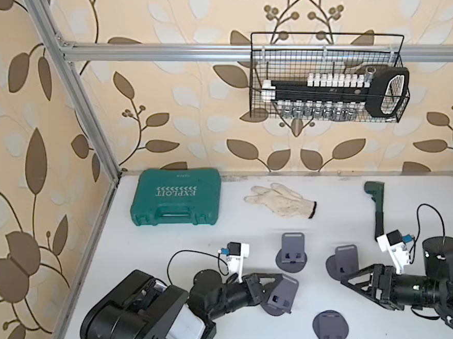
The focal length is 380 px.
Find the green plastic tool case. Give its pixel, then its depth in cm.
(162, 195), 111.3 cm
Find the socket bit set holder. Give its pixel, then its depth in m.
(375, 92), 0.845 m
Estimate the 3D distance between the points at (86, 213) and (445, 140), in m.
1.07
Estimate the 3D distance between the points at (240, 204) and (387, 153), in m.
0.49
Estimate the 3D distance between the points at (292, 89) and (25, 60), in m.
0.60
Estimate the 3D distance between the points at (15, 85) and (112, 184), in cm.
49.2
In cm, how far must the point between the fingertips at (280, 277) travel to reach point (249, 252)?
10.1
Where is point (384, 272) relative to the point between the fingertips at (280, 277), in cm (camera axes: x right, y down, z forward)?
18.5, -4.3, -20.1
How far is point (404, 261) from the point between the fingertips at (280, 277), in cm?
29.2
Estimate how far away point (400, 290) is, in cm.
68.5
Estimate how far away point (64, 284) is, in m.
1.01
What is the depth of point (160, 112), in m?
1.10
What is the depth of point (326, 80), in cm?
82.7
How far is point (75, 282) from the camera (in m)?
1.04
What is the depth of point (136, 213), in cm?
106.6
